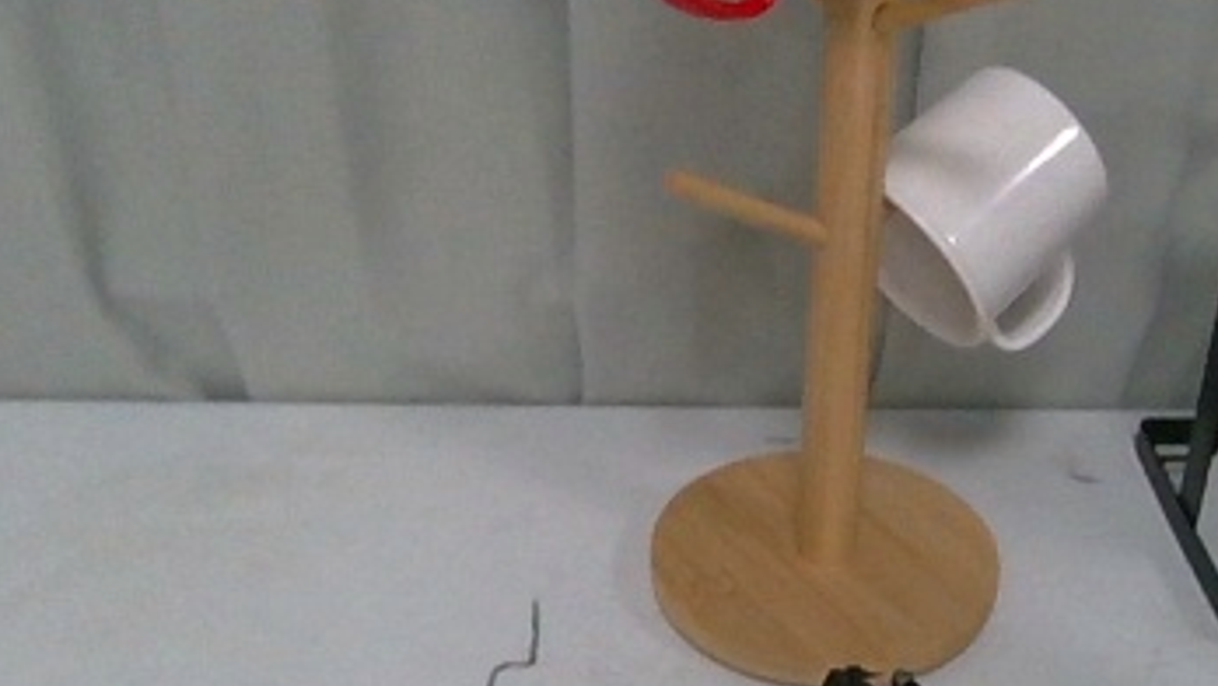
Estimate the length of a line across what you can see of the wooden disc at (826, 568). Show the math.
True span ≈ 12.2 cm
Edge pixels: (656, 568), (999, 568)
Span in the image = 999 - 656 = 343 px
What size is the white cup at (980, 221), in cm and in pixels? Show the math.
True span ≈ 9.0 cm
Edge pixels: (941, 336), (1030, 78)
Span in the image = √((1030 - 941)² + (336 - 78)²) = 273 px
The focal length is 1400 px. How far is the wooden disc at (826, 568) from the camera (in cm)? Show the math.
Depth = focal length × true span / span in the image = 1400 × 12.2 / 343 = 49.8 cm
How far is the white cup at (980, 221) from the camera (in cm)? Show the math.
Depth = focal length × true span / span in the image = 1400 × 9.0 / 273 = 46.2 cm
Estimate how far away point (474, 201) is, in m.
0.533
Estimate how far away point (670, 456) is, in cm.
58.0
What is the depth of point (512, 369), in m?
0.589
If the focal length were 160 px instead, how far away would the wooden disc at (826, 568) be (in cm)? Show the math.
Depth = focal length × true span / span in the image = 160 × 12.2 / 343 = 5.7 cm
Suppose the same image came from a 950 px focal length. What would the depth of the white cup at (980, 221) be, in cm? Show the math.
Depth = focal length × true span / span in the image = 950 × 9.0 / 273 = 31.3 cm
